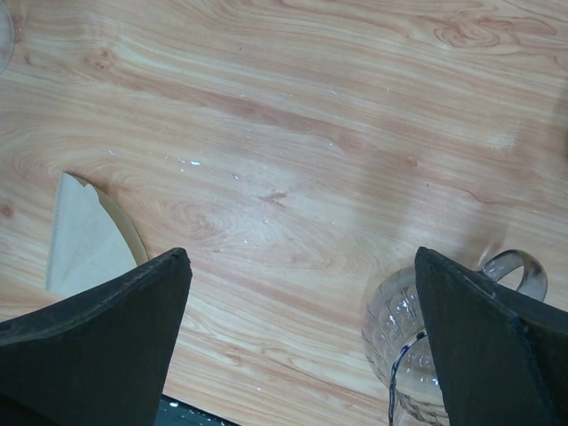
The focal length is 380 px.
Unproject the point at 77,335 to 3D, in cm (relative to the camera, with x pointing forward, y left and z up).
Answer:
(7.9, 4.2, -2.5)

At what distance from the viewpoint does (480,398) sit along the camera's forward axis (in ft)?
0.30

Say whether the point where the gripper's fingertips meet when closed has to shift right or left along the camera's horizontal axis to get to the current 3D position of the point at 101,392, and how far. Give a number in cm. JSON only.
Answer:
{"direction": "left", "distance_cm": 4.3}

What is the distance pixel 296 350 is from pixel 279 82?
22.2cm

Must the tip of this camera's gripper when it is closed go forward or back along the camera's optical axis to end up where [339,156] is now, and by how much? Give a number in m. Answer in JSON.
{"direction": "forward", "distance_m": 0.150}

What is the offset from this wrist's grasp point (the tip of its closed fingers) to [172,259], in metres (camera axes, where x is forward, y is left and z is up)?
(-0.016, 0.040, 0.001)

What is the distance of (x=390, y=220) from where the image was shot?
0.29 metres

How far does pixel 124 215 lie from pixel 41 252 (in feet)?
0.32

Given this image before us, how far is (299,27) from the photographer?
297 millimetres

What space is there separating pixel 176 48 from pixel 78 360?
0.30m

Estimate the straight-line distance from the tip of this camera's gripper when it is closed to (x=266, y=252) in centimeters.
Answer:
17.1

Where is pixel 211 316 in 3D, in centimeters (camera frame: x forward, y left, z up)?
(33.5, 6.2, -9.0)

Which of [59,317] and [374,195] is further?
[374,195]

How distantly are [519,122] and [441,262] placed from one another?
209 mm

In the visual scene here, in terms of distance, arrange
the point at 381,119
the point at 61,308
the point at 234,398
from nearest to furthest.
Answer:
the point at 61,308 < the point at 381,119 < the point at 234,398

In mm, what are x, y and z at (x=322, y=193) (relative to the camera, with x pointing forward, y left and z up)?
(305, -31, 16)

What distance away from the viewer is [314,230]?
30.9 centimetres

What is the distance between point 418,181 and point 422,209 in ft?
0.07

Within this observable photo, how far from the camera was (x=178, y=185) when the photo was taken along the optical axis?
1.086ft

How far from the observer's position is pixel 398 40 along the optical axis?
282 millimetres

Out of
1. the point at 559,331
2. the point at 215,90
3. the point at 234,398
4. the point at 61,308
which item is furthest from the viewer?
the point at 234,398

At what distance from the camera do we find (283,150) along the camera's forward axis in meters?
0.31

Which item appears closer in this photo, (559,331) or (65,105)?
(559,331)

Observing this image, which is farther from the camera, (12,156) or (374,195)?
(12,156)

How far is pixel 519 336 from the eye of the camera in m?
0.07

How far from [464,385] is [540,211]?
22.6 cm

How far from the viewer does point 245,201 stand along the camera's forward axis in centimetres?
31.9
